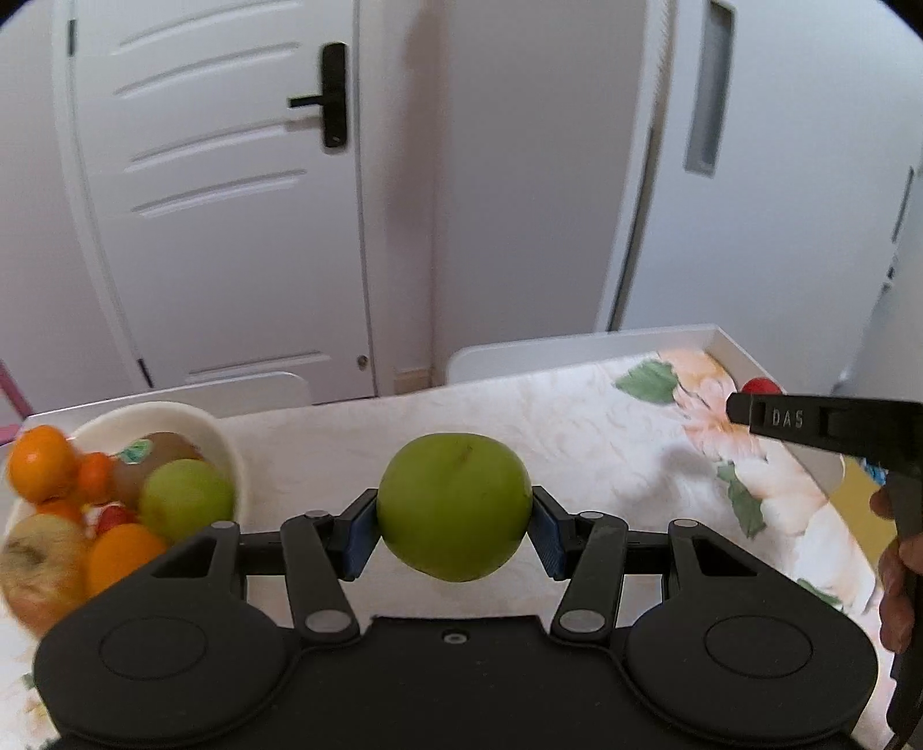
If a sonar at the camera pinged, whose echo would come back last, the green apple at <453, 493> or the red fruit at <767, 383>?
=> the red fruit
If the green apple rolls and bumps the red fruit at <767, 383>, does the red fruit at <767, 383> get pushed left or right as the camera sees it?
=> right
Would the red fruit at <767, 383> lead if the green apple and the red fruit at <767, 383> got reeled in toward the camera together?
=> no
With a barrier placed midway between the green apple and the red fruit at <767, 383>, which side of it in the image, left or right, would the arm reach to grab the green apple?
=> left
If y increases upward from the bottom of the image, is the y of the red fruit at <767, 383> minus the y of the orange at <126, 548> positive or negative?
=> positive
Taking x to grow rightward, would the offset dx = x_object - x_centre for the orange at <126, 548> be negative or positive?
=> negative
